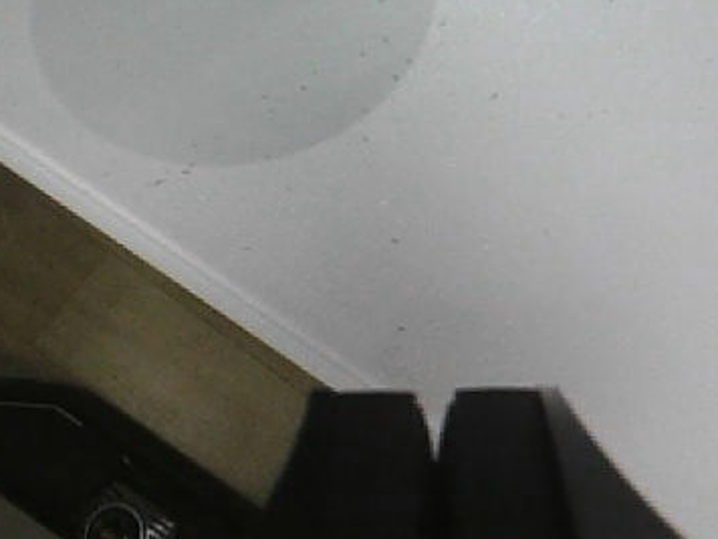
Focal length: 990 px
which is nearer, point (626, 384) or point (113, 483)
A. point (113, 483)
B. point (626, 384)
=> B
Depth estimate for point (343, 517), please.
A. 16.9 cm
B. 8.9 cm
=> B
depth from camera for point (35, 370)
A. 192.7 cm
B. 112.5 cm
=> B
